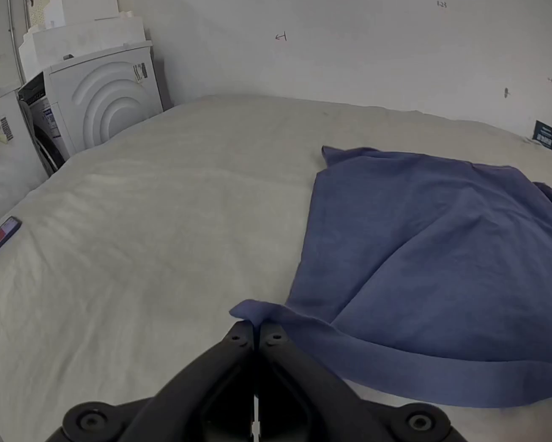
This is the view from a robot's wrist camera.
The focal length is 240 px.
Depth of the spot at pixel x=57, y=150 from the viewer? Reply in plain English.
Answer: 58.7 centimetres from the camera.
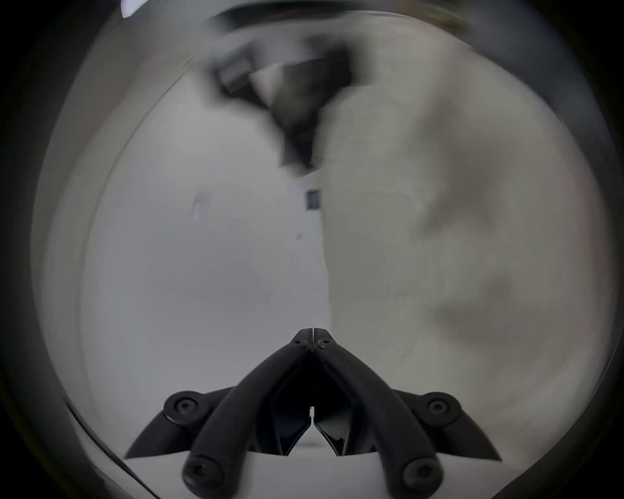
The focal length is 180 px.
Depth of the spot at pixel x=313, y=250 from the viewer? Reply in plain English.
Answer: 128.8 centimetres from the camera.
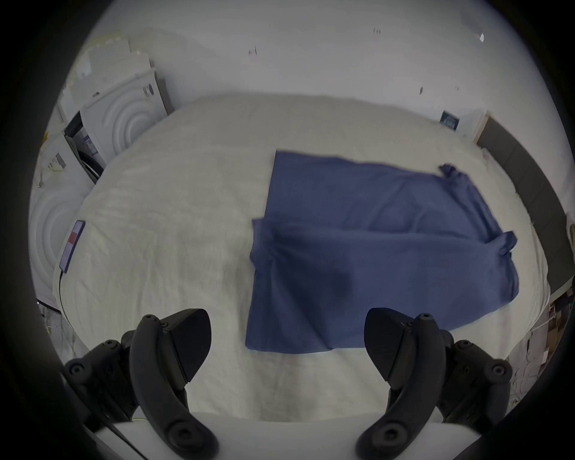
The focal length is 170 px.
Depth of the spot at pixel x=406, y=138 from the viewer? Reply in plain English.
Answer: 42.7 centimetres from the camera.
